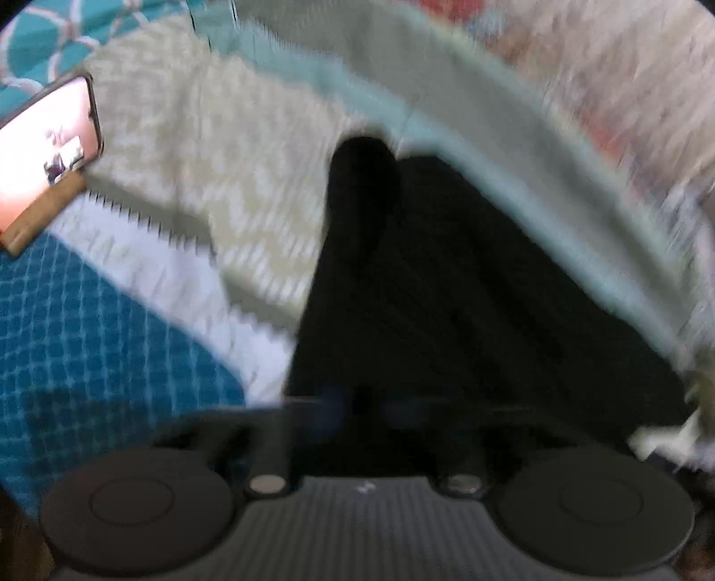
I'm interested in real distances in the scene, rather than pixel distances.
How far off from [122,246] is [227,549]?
0.170m

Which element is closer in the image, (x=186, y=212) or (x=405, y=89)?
(x=186, y=212)

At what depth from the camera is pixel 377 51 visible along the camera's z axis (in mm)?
382

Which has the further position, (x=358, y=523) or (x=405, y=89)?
(x=405, y=89)

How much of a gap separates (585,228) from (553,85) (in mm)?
496

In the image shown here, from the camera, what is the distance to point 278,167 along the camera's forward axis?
0.224m

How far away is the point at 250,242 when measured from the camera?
0.184 metres

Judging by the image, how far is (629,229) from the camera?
0.494 metres

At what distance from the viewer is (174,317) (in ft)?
0.472

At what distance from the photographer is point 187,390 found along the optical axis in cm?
13.3

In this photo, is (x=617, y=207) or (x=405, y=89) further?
(x=617, y=207)

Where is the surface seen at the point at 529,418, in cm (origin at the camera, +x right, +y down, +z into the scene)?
(4.7, 3.2, 8.4)

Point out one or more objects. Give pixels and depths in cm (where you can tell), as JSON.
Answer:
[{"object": "teal patterned pillow", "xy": [40, 40]}, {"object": "black pants", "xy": [447, 286]}, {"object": "patterned beige bedspread", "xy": [214, 148], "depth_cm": 20.9}, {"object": "lit phone", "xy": [45, 151]}]

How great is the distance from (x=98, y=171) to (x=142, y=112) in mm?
76

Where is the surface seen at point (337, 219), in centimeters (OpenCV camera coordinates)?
(-1.9, -5.9, 21.8)

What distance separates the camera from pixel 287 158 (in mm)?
233

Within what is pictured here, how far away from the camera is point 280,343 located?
0.165 m

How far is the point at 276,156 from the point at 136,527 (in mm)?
247
